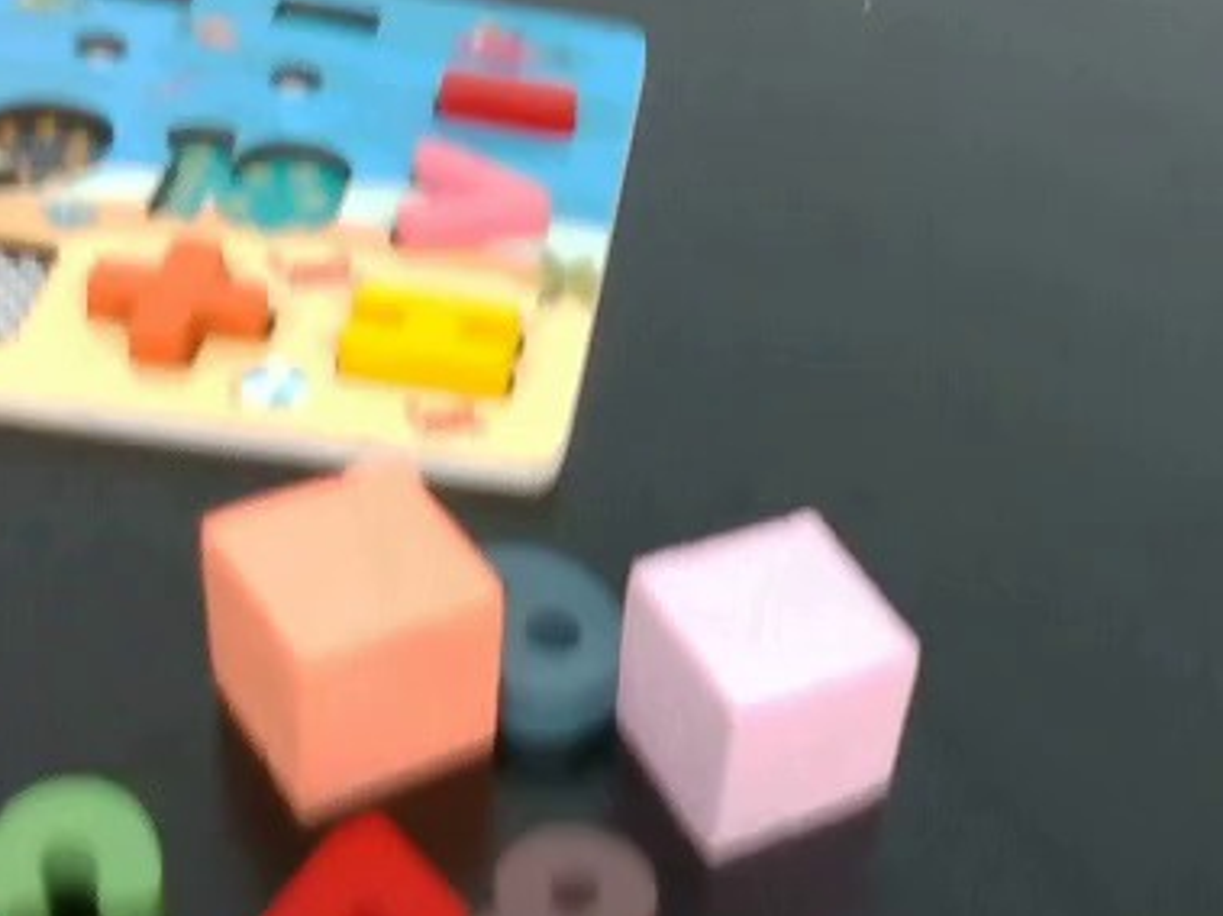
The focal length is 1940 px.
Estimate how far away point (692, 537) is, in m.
0.372
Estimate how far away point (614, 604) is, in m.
0.339
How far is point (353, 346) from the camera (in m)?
0.387
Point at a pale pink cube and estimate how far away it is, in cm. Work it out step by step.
Position in the image: (769, 678)
Opposite edges: (714, 537), (820, 824)
Apparent size = sqrt((820 - 714)^2 + (824 - 537)^2) = 306 px
True size: about 5.1 cm
Distance from the camera = focal length * true size / apparent size = 1940 * 5.1 / 306 = 32.3 cm
